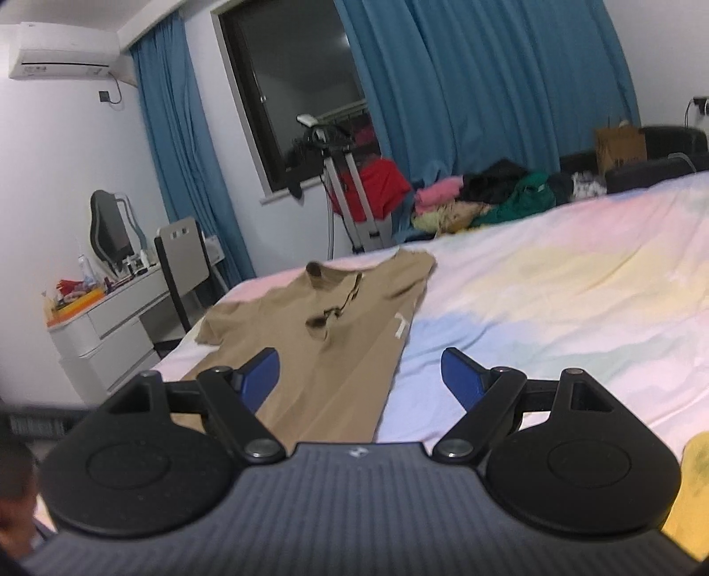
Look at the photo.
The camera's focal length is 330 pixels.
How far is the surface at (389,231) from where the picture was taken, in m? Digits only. 1.594
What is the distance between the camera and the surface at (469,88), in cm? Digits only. 144.1
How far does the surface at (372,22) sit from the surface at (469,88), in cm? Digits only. 62.5
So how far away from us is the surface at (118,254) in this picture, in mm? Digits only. 1455
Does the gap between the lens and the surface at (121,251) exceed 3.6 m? No.
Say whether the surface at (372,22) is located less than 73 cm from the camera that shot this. No.
